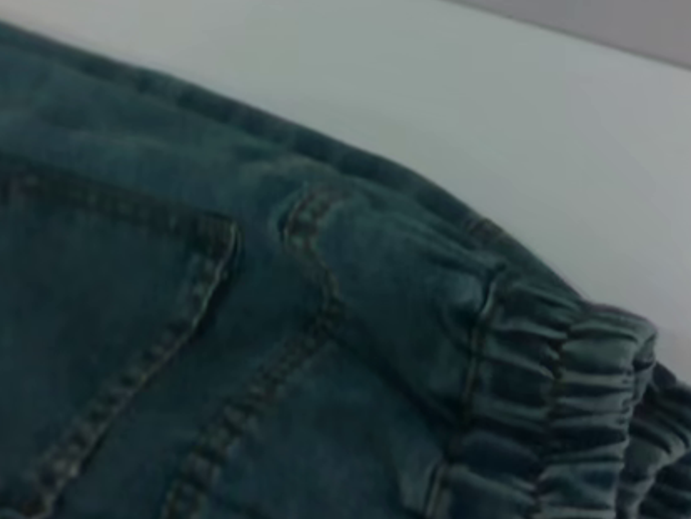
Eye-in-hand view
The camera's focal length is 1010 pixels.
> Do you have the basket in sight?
no
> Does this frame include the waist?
yes
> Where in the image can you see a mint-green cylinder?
No mint-green cylinder in view, so I can't say.
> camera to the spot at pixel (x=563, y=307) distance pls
Around 28 centimetres.
